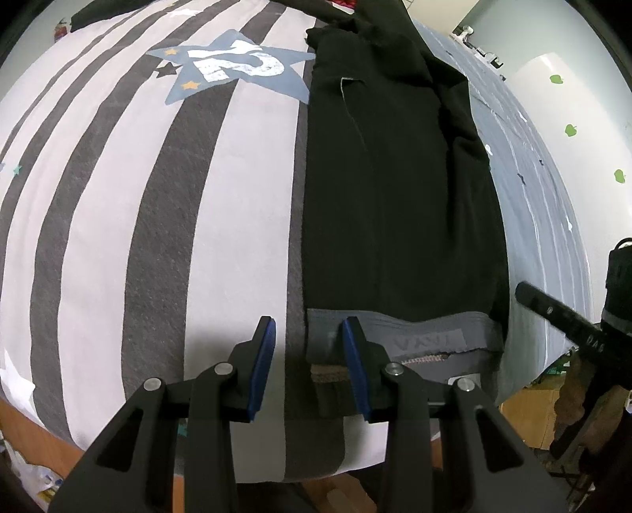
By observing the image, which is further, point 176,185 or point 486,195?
point 486,195

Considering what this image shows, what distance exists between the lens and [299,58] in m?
0.20

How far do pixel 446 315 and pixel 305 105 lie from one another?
201 mm

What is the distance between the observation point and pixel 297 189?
0.486 ft

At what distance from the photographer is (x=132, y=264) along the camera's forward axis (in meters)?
0.11

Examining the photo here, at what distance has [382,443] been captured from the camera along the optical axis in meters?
0.12

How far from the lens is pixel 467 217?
18.2cm

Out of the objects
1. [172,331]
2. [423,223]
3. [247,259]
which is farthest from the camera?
[423,223]

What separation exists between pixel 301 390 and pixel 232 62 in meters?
0.27

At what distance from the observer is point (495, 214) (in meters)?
0.20

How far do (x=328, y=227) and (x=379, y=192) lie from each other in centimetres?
5.1

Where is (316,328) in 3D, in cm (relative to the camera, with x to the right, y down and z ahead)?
(0.4, 3.6, 11.9)

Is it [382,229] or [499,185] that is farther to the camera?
[499,185]

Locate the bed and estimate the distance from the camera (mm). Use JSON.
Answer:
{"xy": [118, 221], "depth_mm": 107}

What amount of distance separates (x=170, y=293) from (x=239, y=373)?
0.07 metres

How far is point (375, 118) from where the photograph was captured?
0.19 metres

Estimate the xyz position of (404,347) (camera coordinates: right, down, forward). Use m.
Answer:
(0.057, 0.053, 0.129)

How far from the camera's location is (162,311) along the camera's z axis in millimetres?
106
